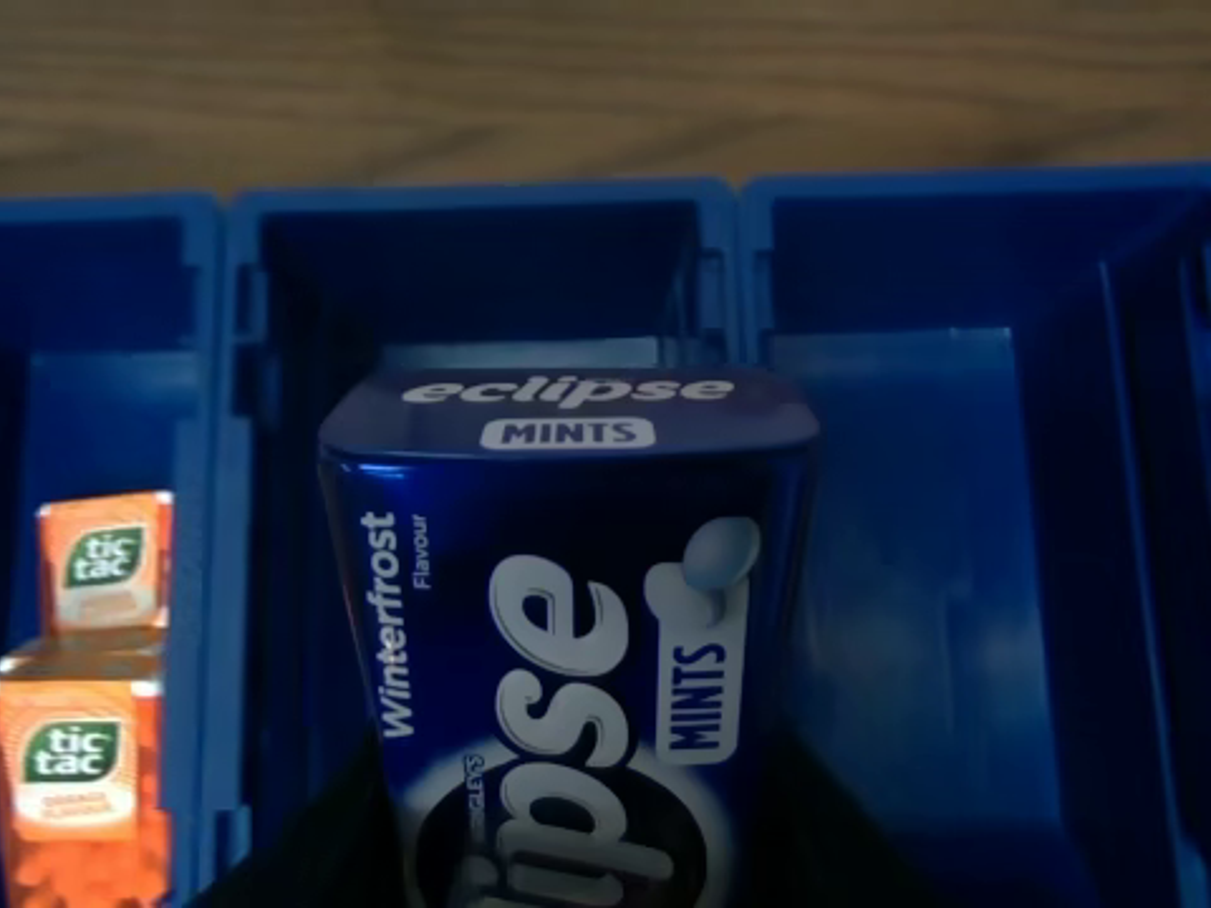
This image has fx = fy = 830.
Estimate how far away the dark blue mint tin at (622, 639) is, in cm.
6.6
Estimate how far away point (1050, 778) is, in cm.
21.7
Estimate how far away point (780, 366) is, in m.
0.234
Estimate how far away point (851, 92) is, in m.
0.252
